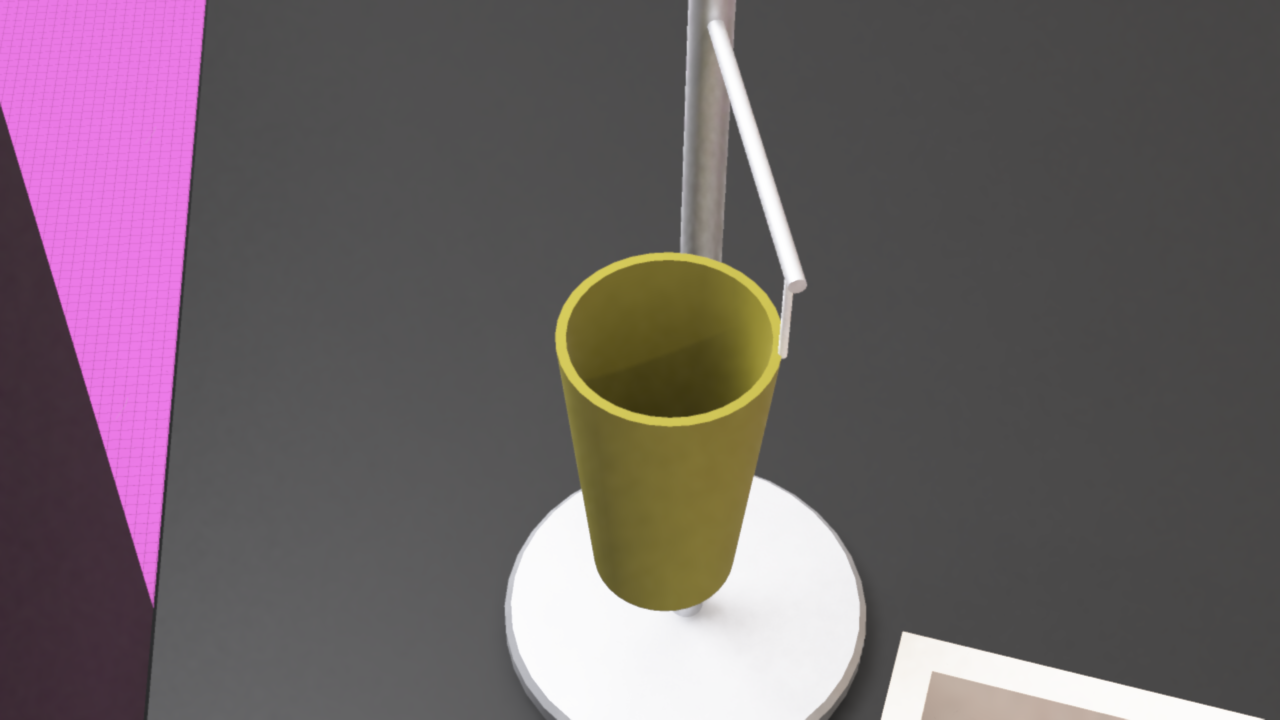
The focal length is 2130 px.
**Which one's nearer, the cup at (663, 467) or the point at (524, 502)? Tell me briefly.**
the cup at (663, 467)

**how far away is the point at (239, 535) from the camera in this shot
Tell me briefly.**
93.9 centimetres from the camera.

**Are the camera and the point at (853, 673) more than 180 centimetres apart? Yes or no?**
No

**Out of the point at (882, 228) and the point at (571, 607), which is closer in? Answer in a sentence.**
It looks like the point at (571, 607) is nearer.

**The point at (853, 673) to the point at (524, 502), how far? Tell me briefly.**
Approximately 16.9 centimetres.

